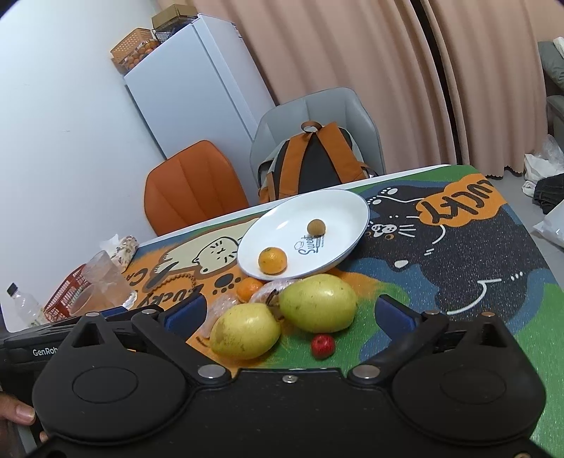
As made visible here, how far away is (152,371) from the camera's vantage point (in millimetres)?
51

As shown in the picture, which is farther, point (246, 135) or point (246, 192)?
point (246, 192)

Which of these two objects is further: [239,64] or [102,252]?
[239,64]

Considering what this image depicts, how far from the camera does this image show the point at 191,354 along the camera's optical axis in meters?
0.06

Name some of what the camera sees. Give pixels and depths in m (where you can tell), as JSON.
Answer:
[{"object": "white plate", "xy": [349, 208], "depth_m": 0.394}, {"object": "red basket", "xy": [69, 298]}, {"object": "cartoon mat", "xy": [458, 254], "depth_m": 0.268}, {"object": "small brown longan", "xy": [316, 226], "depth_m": 0.397}, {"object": "tangerine", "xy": [272, 260], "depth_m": 0.355}]

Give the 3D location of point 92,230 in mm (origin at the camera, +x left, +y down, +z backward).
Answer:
(777, -5, -822)

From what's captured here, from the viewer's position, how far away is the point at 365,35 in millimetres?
1071

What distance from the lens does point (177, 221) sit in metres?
1.16

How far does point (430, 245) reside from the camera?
30.1cm

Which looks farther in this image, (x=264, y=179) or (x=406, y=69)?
(x=406, y=69)

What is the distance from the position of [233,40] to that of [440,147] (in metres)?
1.32

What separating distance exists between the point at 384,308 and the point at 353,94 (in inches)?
31.52

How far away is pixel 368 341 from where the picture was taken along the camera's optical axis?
0.781ft

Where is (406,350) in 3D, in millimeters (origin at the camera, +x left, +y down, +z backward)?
(-34, 34, -66)

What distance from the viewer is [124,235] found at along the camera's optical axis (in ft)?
3.19

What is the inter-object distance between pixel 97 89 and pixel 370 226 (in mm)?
1320

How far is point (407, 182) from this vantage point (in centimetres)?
43.8

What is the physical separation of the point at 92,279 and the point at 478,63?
6.117 feet
